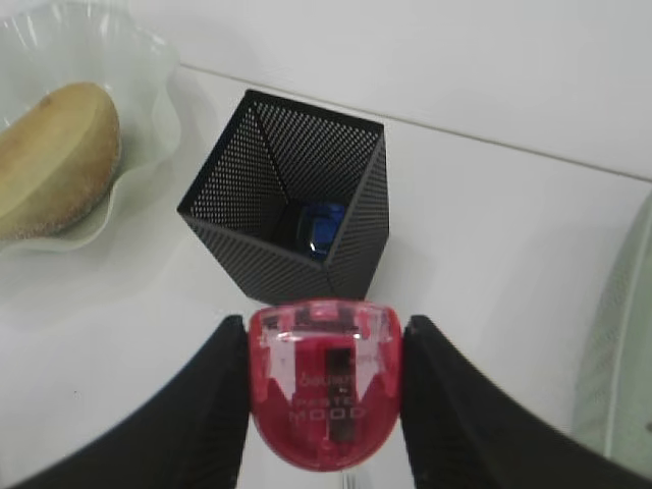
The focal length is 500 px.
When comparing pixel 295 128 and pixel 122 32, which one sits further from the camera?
pixel 122 32

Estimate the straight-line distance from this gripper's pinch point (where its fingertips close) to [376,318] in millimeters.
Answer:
14

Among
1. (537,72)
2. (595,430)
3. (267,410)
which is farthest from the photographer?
(537,72)

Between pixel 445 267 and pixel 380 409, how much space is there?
19.0 cm

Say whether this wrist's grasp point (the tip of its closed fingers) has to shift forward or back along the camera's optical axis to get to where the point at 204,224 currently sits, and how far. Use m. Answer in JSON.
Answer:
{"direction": "forward", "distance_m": 0.093}

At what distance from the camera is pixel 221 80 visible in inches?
15.48

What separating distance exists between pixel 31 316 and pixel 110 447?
302 millimetres

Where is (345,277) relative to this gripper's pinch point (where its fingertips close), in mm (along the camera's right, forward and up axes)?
(9, 115, 1)

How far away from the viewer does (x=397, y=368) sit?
0.12 meters

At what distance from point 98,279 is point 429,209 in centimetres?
21.9

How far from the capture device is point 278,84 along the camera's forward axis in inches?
15.04

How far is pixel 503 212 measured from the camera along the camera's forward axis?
12.17 inches

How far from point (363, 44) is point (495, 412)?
1.156ft

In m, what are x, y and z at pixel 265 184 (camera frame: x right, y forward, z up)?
(-0.036, 0.287, 0.023)

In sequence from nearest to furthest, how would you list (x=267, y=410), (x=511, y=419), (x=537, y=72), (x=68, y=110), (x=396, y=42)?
(x=511, y=419) < (x=267, y=410) < (x=68, y=110) < (x=537, y=72) < (x=396, y=42)

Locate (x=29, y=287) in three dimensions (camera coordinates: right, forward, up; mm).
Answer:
(-197, 332, -41)

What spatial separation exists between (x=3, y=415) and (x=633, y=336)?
0.35 m

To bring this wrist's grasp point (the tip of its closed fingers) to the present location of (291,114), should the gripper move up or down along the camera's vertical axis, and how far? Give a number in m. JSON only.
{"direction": "up", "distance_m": 0.080}

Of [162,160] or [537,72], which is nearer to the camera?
[162,160]

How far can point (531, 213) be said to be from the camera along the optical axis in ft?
1.00

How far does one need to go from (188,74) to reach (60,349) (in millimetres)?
224

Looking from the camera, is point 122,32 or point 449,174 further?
point 122,32

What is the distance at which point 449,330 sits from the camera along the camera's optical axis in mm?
281

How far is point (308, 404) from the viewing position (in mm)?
117

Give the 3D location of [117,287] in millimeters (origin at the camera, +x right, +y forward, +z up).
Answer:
(-135, 322, -40)

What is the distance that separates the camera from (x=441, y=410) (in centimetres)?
8.3

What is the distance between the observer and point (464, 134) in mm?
338
